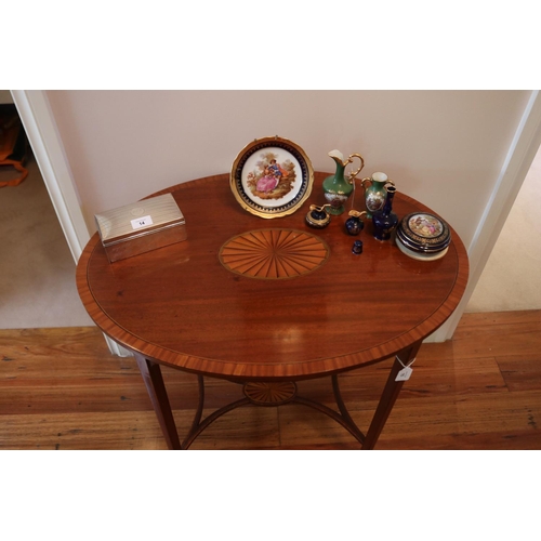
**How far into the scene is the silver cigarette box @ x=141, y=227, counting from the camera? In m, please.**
1.408 meters

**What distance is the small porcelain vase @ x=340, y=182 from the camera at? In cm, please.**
149.1 centimeters

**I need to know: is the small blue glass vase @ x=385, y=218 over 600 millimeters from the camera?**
Yes

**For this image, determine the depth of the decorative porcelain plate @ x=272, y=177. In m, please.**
1.494 meters

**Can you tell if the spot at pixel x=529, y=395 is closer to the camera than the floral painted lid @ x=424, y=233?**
No

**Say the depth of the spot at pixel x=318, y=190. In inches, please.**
61.8 inches

